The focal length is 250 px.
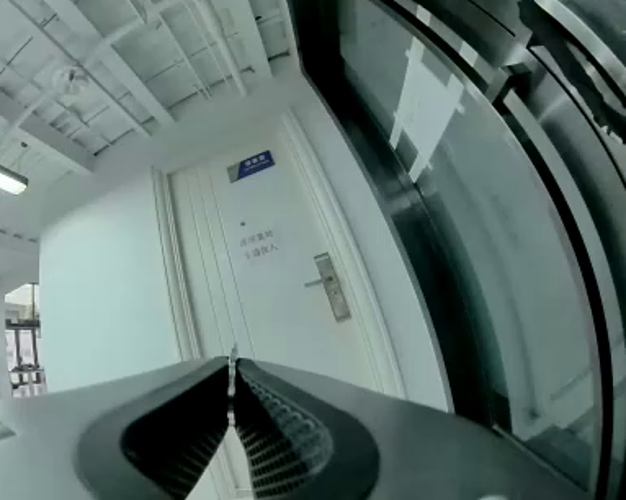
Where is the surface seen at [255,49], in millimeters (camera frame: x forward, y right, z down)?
(1272, -292, -1277)

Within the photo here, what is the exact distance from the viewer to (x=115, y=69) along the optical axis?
90.8 cm

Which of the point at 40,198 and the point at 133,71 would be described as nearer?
the point at 133,71

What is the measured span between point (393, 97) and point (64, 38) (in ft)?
5.28

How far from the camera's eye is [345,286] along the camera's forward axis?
118.6 centimetres

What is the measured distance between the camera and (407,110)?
0.85 meters

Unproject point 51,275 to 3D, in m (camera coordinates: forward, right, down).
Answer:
(1.334, -2.157, 0.255)

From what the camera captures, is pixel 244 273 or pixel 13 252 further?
pixel 13 252

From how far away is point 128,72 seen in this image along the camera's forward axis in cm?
97.6

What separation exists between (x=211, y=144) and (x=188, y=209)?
0.46m

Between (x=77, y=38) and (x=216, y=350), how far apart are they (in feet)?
6.08

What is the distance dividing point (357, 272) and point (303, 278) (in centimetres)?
26.1

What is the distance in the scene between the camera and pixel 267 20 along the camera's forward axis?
1.20 meters

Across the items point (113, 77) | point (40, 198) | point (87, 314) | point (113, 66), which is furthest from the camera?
point (40, 198)

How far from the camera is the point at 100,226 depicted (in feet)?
4.47

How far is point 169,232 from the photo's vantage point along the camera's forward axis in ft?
4.27

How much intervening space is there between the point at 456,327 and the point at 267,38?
6.451ft

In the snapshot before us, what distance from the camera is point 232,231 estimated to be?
4.286 feet

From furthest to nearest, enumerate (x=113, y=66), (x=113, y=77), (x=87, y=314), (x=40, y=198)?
(x=40, y=198), (x=87, y=314), (x=113, y=77), (x=113, y=66)

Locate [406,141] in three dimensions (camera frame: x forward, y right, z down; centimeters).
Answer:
(97.2, 39.5, -43.2)

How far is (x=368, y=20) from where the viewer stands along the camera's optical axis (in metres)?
0.73

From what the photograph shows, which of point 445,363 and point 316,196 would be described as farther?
point 316,196

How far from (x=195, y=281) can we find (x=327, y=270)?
732mm
